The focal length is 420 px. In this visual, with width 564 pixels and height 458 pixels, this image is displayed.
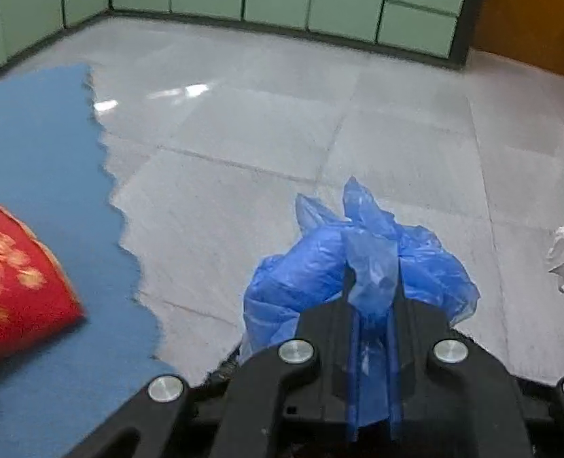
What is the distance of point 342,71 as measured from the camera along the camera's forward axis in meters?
1.737

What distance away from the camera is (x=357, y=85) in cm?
162.9

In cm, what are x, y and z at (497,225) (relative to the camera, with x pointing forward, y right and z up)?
(103.6, 58.7, -0.3)

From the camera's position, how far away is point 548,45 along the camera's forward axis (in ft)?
6.692

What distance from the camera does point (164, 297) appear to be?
0.835 meters

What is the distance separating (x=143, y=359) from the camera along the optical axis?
0.176 m

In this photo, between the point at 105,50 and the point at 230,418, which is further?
the point at 105,50

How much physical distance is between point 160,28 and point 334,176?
155.4cm

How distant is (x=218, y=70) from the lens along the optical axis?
1670 millimetres

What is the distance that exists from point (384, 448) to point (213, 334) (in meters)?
0.382

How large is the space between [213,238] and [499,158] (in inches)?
39.50

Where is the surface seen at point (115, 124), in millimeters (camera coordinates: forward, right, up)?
(1307, -577, 327)

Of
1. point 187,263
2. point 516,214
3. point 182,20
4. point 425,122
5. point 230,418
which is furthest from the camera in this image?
point 182,20

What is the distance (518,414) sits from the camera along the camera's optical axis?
0.058 metres

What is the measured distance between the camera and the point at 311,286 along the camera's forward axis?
0.406ft

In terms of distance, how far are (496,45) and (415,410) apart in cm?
272.2

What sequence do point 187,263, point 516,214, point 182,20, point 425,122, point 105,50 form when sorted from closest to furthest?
point 187,263 → point 516,214 → point 425,122 → point 105,50 → point 182,20

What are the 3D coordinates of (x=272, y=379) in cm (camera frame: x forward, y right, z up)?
(7.7, -0.3, -2.9)

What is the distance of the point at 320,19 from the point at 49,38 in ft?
4.951

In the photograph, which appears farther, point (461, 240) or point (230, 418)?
point (461, 240)

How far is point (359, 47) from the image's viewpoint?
77.27 inches

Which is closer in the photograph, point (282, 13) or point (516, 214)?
point (516, 214)

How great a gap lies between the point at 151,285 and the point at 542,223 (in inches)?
41.68
